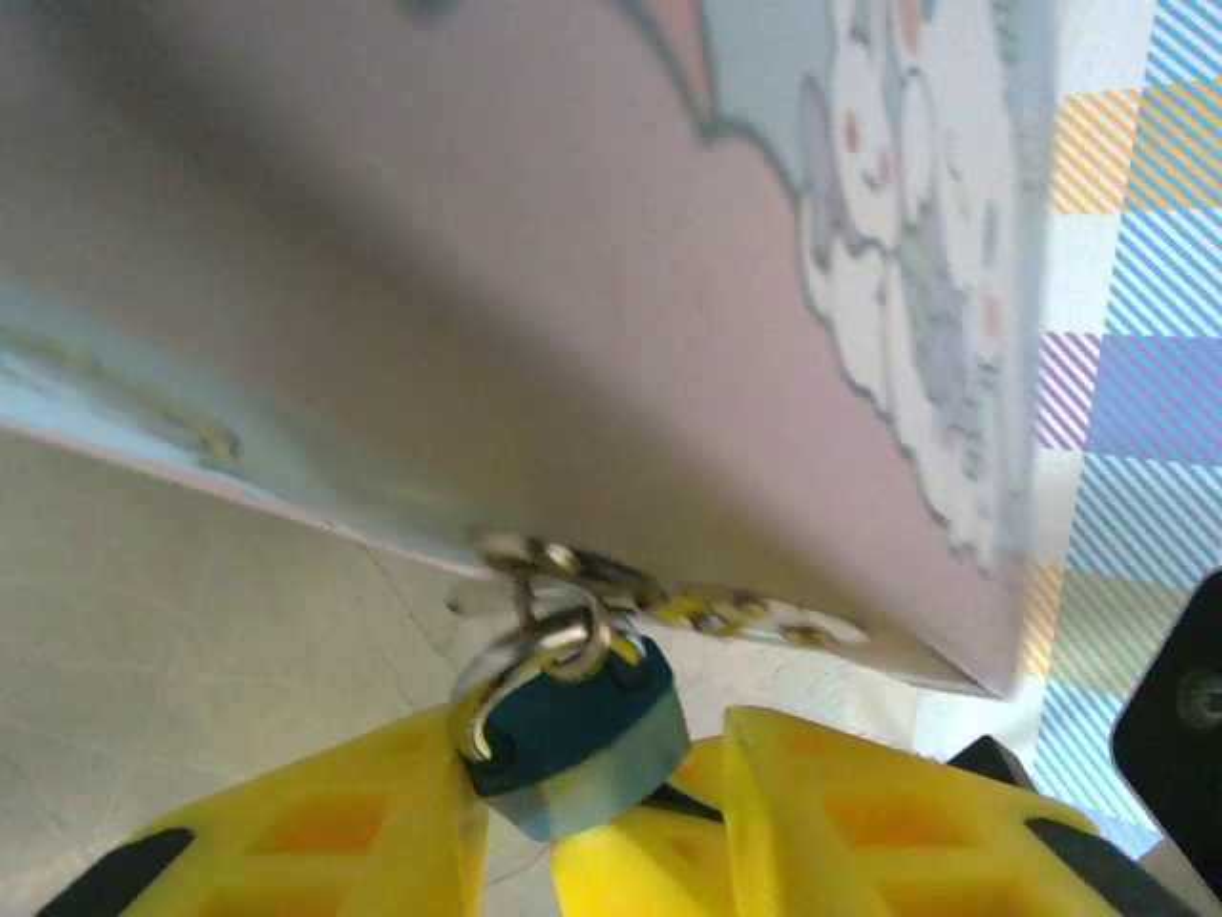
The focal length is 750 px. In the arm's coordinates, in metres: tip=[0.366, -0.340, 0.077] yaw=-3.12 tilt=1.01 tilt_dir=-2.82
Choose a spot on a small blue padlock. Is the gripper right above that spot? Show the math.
Small blue padlock: pixel (575, 734)
Where the gripper would land: (606, 744)
Offset right in the image ≈ -0.007 m
Offset up in the image ≈ 0.005 m
Image right, in the arm's axes = (cos(yaw), sin(yaw)) = (cos(-3.12), sin(-3.12)) = (-1.000, -0.022)
Image up, in the arm's axes = (-sin(yaw), cos(yaw)) = (0.022, -1.000)
Move = offset right × image right + offset up × image up = -0.007 × (-1.000, -0.022) + 0.005 × (0.022, -1.000) = (0.007, -0.005) m
New position = tip + move = (0.366, -0.340) + (0.007, -0.005) = (0.373, -0.345) m
Distance to move = √(0.007² + (-0.005)²) = 0.009 m
Lined up (within 0.02 m)? 0.009 < 0.02, so yes
